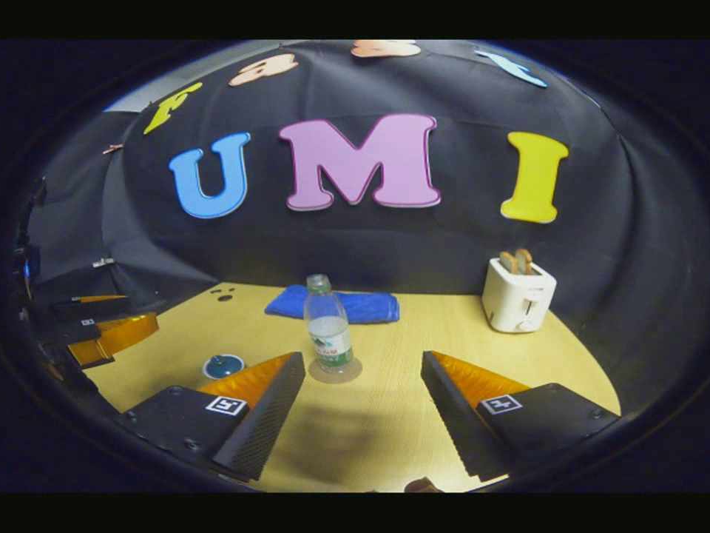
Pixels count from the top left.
Query: Please report the distance between the lens and the round coaster located at (x=335, y=371).
Result: Estimated at 37.3 cm.
Query: I want the one farther from the camera, the surface at (x=259, y=185) or the surface at (x=278, y=369).
Result: The surface at (x=259, y=185) is the farther one.
Query: By how much does the camera's distance to the surface at (x=338, y=295) exceed its distance to the surface at (x=419, y=192)?
Result: Estimated 15.9 cm.
Query: Which has the larger distance to the camera, the surface at (x=492, y=273) or the surface at (x=220, y=240)?
Result: The surface at (x=220, y=240), it's more distant.
